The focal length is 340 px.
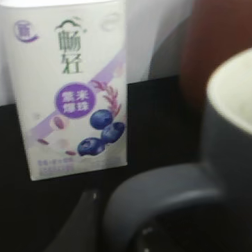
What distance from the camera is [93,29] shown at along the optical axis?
0.476 ft

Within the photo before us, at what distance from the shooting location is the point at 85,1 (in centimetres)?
14.0

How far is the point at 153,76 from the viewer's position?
0.276 m

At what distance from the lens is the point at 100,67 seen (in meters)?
0.155

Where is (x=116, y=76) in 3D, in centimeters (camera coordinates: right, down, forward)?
(-0.5, -2.4, 16.0)

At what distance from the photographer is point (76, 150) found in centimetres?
17.3

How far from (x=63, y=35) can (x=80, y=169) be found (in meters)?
0.072

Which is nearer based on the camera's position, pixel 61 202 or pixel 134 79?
pixel 61 202

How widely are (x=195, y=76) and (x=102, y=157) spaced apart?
8.0 centimetres

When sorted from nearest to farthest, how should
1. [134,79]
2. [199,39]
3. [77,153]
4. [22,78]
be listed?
[22,78]
[77,153]
[199,39]
[134,79]

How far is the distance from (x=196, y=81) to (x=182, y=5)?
2.77 inches

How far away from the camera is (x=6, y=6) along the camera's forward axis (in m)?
0.134

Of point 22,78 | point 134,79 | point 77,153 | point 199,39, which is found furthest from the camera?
point 134,79

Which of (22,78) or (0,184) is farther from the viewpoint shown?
(0,184)

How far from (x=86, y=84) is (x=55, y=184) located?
5.6cm

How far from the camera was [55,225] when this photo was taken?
153 millimetres

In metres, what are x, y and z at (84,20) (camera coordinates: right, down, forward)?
(-0.017, -0.044, 0.142)

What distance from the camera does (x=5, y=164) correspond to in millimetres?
188

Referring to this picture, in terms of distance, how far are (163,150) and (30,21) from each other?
103 mm

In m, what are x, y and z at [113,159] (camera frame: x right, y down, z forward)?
(-0.007, 0.018, 0.184)

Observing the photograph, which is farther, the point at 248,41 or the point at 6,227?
the point at 248,41

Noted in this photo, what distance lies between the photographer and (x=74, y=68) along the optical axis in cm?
15.1

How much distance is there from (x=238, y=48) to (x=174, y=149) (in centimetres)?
6.4
